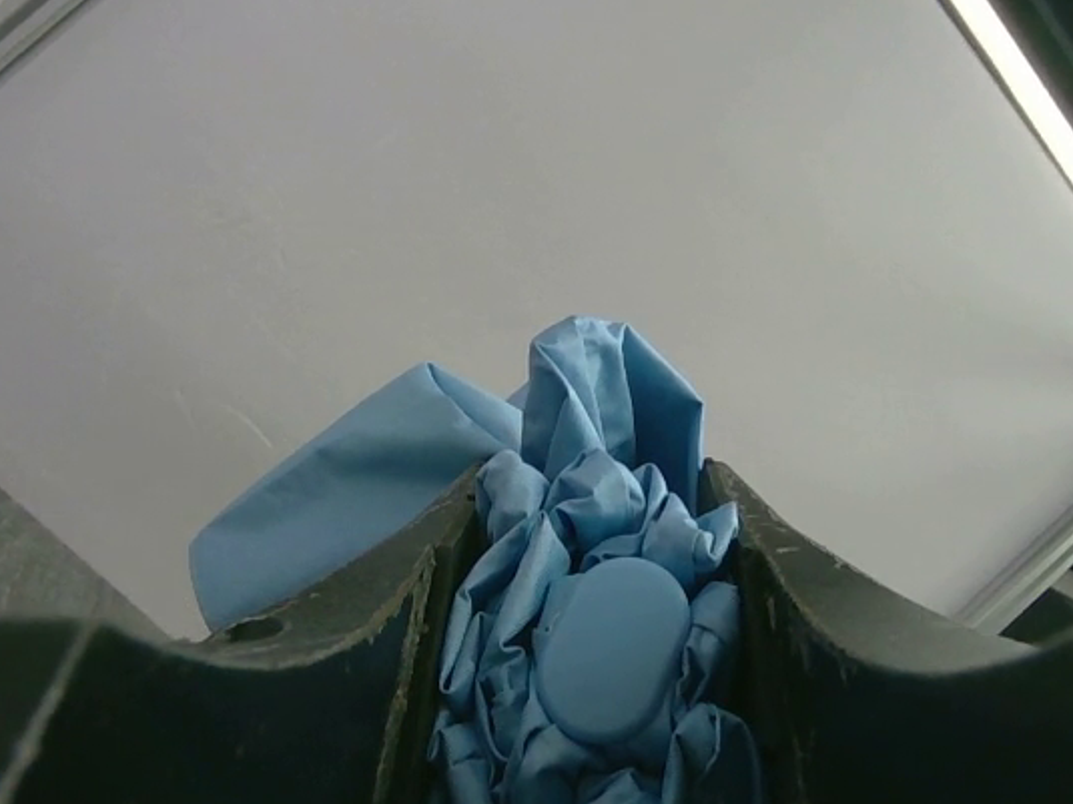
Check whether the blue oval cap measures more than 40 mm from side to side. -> No.
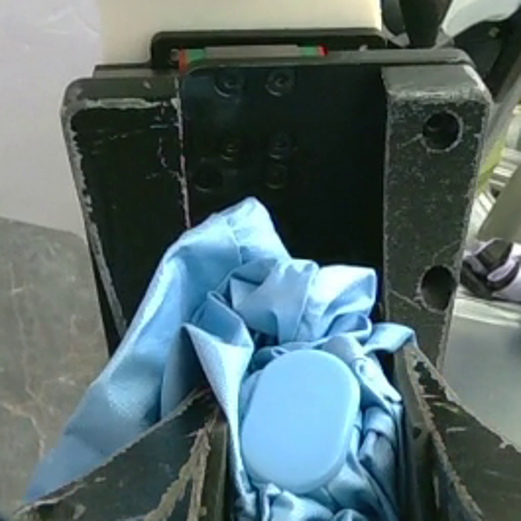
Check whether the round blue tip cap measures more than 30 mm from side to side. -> No.
